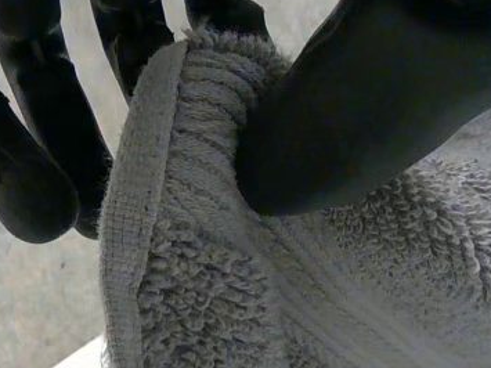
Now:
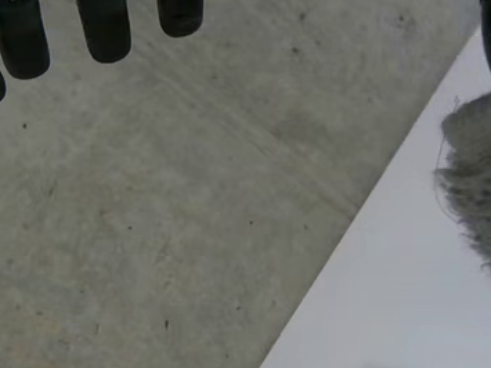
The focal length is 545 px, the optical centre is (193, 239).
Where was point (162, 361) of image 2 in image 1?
[48, 291]
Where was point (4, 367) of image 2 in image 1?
out of view
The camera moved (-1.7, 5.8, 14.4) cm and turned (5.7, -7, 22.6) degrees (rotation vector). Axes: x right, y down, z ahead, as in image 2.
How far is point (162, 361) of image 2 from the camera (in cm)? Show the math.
In image 1: (48, 291)
Lens distortion: small
With the camera's turn undone = (48, 291) rotated by (-5.7, 7, -22.6) degrees = (155, 382)
Parallax in y = 382 - 361 = 21 px
Pixels from centre = 382 - 239 = 143 px
Depth = (focal length * move down - pixels from centre * move ahead) / parallax = (545 * 5.8 - 143 * 14.4) / 21 = (3161 - 2059.2) / 21 = 1101.8 / 21 = 52.5 cm
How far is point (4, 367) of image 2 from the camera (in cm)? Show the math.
In image 1: out of view, so can't triangulate
Estimated depth: about 48.5 cm
